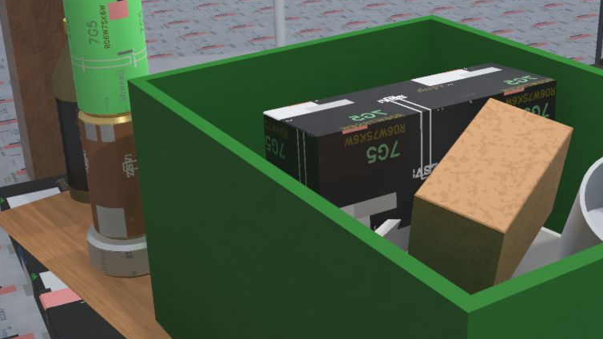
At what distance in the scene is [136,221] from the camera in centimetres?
87.7

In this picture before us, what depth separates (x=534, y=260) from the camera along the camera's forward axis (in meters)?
0.730

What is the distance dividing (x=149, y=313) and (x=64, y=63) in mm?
306

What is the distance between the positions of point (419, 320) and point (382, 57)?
42.6 cm

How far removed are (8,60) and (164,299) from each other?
7.014 ft

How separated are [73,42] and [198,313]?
0.265m

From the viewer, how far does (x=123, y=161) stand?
850 millimetres

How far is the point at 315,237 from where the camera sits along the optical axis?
1.732 feet

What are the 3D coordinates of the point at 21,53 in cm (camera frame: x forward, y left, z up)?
(260.7, 76.9, 31.8)

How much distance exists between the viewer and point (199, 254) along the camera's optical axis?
0.692 meters

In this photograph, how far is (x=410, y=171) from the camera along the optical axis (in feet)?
2.166

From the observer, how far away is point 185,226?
27.63 inches

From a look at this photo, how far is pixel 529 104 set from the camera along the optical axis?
0.702 metres

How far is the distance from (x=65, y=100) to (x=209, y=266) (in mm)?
391

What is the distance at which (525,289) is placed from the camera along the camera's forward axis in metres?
0.435

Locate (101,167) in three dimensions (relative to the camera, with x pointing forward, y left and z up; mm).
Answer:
(853, 180, 1)

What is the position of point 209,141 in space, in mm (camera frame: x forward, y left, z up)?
(623, 60, 18)
